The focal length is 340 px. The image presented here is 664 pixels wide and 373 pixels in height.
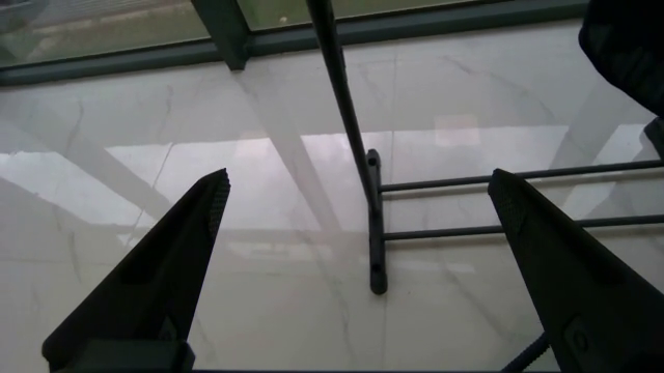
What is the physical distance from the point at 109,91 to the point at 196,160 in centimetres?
68.7

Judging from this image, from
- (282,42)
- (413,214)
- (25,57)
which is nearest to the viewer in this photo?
(413,214)

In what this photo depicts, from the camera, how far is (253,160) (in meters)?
1.075

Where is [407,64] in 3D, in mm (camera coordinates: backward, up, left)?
(-1153, 423, -278)

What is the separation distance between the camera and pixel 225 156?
1109 millimetres

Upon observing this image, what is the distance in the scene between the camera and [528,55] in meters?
1.052

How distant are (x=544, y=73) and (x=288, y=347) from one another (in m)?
1.048

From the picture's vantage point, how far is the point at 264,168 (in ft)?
3.436

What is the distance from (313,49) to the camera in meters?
1.298

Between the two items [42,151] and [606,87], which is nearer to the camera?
[606,87]

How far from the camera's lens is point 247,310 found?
2.685ft

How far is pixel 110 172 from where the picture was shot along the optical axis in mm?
1193

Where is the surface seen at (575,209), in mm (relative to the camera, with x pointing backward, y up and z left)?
(-773, -49, -576)

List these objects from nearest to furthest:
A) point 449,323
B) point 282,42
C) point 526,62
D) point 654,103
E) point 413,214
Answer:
point 654,103 < point 449,323 < point 413,214 < point 526,62 < point 282,42

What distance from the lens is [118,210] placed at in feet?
3.567

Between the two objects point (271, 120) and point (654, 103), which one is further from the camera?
point (271, 120)

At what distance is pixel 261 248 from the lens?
2.952 ft

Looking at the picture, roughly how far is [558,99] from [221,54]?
3.756ft

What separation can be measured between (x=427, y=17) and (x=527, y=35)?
32.9 cm

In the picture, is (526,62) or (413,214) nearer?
(413,214)

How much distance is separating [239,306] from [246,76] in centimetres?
87.7

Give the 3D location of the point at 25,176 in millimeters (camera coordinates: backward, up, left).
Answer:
(-1290, 46, 1139)

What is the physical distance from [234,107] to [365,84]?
47.5cm
